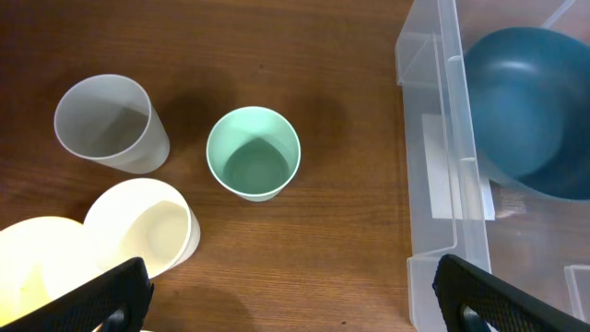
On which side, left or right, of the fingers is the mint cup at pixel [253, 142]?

Left.

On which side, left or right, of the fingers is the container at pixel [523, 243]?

Right.

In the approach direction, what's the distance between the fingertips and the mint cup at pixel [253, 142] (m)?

0.224 metres.

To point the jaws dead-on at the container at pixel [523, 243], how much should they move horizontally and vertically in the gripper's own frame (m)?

Right by 0.248 metres, down by 0.144 metres.

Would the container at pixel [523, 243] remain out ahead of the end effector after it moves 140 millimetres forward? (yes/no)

Yes.

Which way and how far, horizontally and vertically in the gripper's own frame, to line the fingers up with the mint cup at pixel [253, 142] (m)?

Left by 0.045 metres, down by 0.043 metres.

